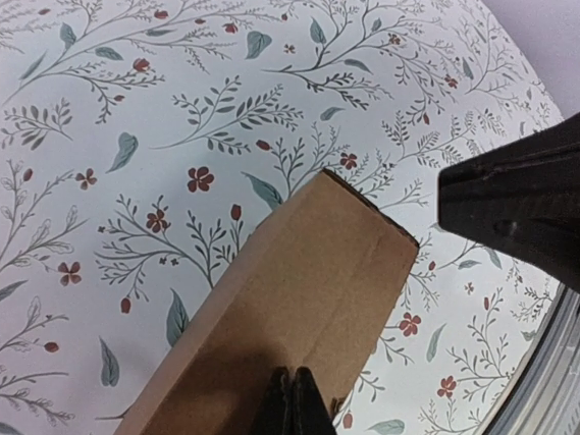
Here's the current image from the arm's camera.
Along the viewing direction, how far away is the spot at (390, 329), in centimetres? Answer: 21.8 centimetres.
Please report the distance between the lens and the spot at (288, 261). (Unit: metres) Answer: 0.108 metres.
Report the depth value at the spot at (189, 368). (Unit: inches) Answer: 3.5 inches.
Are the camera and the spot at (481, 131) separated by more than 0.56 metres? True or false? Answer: False.
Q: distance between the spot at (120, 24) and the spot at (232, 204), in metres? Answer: 0.162 metres.
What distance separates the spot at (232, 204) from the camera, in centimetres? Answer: 20.4 centimetres.
